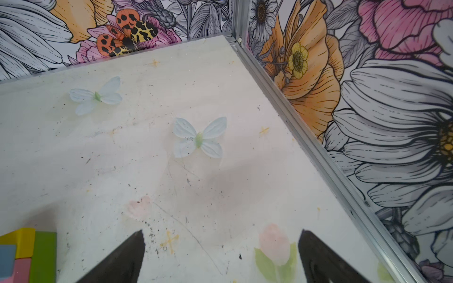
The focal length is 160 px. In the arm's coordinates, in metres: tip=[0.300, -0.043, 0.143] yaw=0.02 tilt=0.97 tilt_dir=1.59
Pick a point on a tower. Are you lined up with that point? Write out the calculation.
Tower: pixel (45, 257)
Spot straight below the gripper: (220, 242)
Offset right in the image ~ -0.210 m
Offset up in the image ~ -0.013 m
Image right, in the arm's axes = (cos(yaw), sin(yaw)) = (cos(0.02), sin(0.02)) = (1.000, 0.020)
Image up, in the arm's axes = (-sin(yaw), cos(yaw)) = (-0.020, 1.000)
Move = offset right * image right + offset up * image up = -0.210 * (1.000, 0.020) + (-0.013) * (-0.020, 1.000) = (-0.210, -0.017) m
Target = tip + move = (0.300, -0.043) + (-0.210, -0.017) = (0.090, -0.060) m
Distance to move = sqrt((-0.210)**2 + (-0.017)**2) = 0.211 m
Lined up (within 0.02 m)? 0.211 >= 0.02, so no
